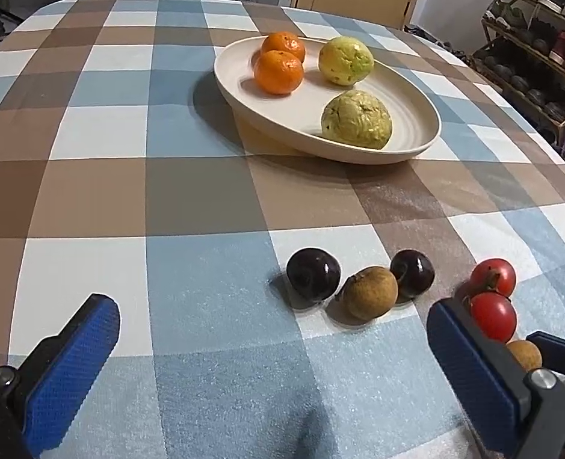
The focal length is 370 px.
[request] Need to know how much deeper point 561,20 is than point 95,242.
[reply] My estimate is 42.0 inches.
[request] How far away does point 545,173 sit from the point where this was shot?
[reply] Depth: 15.9 inches.
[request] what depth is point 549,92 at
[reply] Its depth is about 59.2 inches.
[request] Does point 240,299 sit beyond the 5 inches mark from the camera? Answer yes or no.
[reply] Yes.
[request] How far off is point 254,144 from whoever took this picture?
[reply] Maybe 11.7 inches.
